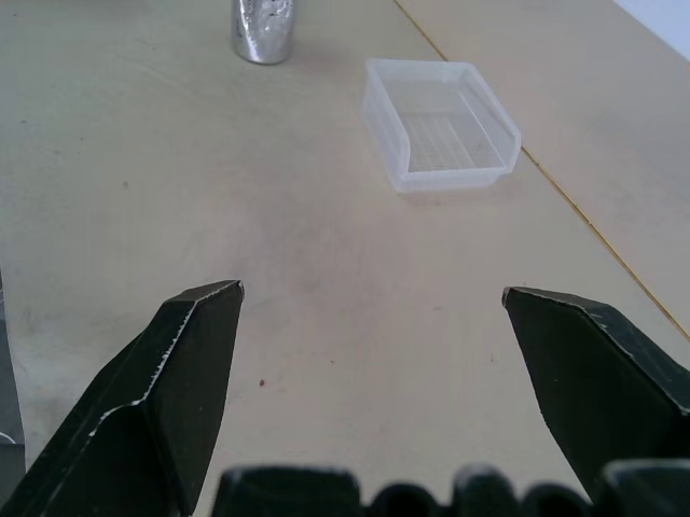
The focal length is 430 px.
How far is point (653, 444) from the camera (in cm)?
6.0
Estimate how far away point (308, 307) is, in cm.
24.3
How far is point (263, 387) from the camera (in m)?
0.21
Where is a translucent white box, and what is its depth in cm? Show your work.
Position in the image: (444, 131)
Edges: (368, 125), (514, 125)
Size in the image = 514 - 368 = 146 px
Actual size ≈ 11.0 cm
Depth = focal length × actual size / size in the image = 430 × 11.0 / 146 = 32.4 cm
